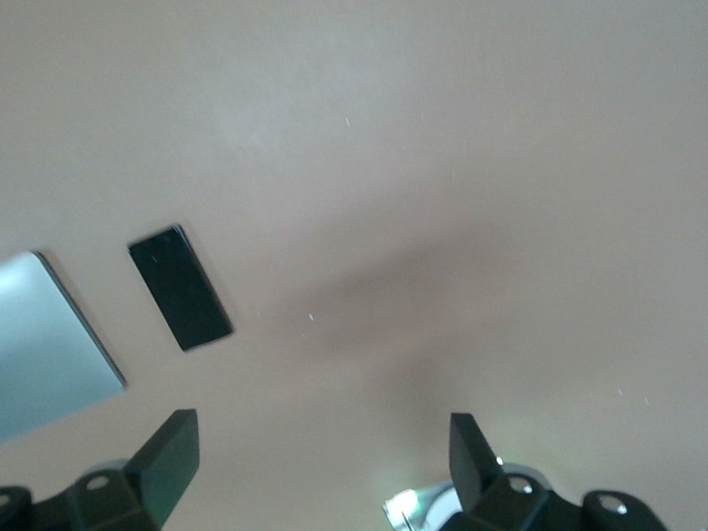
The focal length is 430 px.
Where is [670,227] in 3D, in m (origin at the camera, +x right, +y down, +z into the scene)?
(0.421, -0.053, 0.567)

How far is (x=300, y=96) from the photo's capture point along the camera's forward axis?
0.498 metres

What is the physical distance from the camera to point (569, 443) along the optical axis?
0.651 meters

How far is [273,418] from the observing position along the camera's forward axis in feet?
1.999

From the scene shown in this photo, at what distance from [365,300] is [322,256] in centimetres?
8.3

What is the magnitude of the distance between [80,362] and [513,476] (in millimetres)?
615

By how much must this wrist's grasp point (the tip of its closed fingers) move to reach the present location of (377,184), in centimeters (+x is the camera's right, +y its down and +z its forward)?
(3.7, -16.2, 36.6)

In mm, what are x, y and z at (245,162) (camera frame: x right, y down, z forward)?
(-134, -126, 513)

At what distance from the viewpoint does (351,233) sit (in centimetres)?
54.5

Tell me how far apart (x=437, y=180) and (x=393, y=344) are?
8.93 inches

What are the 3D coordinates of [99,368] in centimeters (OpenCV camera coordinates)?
(-34.4, 13.6, 56.6)

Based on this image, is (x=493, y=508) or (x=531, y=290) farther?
(x=531, y=290)

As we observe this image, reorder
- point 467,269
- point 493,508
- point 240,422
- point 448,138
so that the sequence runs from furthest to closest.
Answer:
point 240,422, point 467,269, point 448,138, point 493,508

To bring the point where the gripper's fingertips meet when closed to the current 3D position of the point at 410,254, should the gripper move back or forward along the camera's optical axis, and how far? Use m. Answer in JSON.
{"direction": "forward", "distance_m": 0.393}

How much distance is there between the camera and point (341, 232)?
21.40 inches

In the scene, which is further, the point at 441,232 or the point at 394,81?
the point at 441,232

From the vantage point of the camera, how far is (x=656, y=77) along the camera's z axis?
1.692 feet

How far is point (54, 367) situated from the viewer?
563 millimetres

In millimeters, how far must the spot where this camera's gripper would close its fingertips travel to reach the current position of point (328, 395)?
458

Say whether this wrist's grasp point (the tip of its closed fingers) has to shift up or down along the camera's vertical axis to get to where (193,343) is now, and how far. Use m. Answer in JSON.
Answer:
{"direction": "down", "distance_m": 0.042}

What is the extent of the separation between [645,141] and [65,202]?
2.368ft

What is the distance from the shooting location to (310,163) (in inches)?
20.41

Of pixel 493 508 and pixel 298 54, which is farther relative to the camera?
pixel 298 54

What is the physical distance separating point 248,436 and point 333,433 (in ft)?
0.403

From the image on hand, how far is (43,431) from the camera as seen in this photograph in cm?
59.3

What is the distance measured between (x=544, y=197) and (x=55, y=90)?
59.7 centimetres

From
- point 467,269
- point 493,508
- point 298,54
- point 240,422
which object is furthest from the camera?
point 240,422
